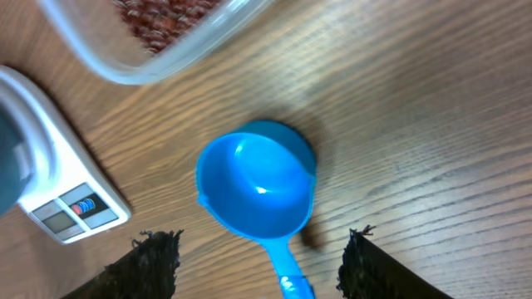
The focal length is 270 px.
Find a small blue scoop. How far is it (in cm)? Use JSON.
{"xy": [255, 171], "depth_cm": 23.0}
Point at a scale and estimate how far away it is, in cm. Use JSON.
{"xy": [71, 200], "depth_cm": 31.2}
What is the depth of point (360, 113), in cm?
19.4
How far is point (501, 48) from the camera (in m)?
0.156
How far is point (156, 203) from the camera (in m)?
0.299
